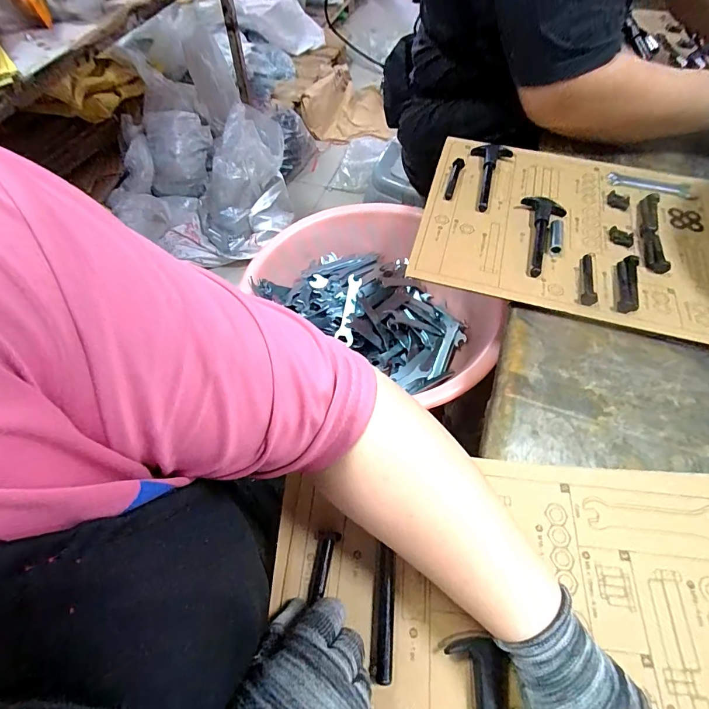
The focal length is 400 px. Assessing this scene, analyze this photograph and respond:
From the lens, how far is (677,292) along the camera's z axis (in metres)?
0.451

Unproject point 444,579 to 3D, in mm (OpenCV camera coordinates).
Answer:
(52, 131, 230)

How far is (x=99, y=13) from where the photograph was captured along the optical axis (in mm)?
861

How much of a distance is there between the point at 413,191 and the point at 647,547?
34.18 inches

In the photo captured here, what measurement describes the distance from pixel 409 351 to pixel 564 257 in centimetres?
25.5

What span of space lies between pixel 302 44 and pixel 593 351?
251.1 cm

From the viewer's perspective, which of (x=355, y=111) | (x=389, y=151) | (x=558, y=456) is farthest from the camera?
(x=355, y=111)

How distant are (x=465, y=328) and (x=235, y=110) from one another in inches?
43.94

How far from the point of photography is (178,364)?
0.494 feet

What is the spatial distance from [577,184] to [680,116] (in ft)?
0.596

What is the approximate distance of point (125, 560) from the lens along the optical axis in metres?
0.149

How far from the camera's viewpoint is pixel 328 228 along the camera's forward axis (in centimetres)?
65.1

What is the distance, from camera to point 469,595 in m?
0.226

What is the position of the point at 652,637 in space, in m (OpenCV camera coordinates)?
(0.212, 0.202, 0.282)

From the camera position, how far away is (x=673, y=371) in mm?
404

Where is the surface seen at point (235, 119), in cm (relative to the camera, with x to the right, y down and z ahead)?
(-37.6, -74.4, 125.3)

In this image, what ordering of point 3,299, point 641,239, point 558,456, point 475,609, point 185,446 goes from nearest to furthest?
point 3,299 → point 185,446 → point 475,609 → point 558,456 → point 641,239

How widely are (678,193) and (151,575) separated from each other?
72.4 centimetres

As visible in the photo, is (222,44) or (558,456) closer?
(558,456)

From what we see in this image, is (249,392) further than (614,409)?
No

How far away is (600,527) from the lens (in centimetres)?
31.8

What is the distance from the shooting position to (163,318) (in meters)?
0.148
